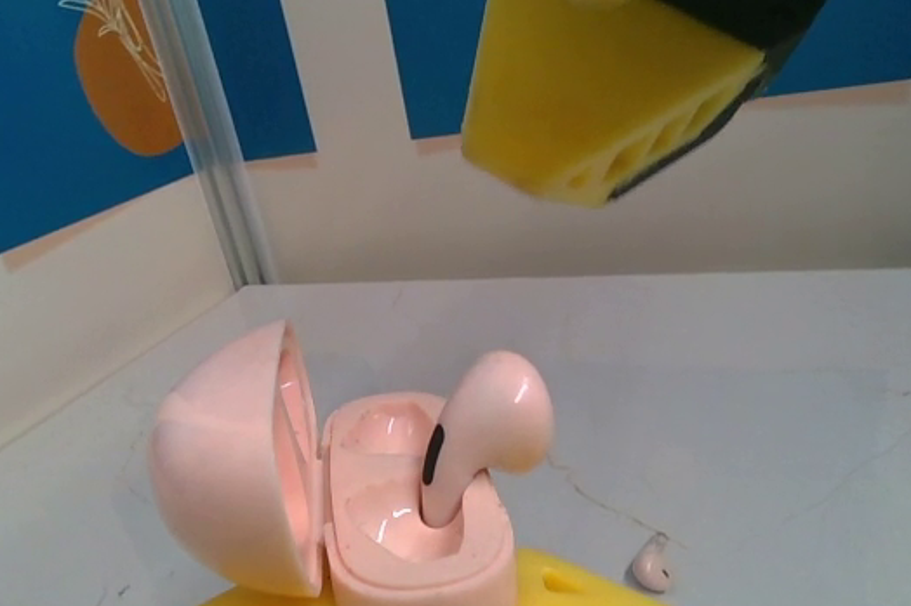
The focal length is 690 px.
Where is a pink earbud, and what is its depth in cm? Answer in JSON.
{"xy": [496, 419], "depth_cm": 7.8}
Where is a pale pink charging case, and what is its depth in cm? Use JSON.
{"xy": [265, 504], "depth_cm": 6.6}
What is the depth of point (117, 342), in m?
0.656
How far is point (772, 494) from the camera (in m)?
0.322
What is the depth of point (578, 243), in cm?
65.3
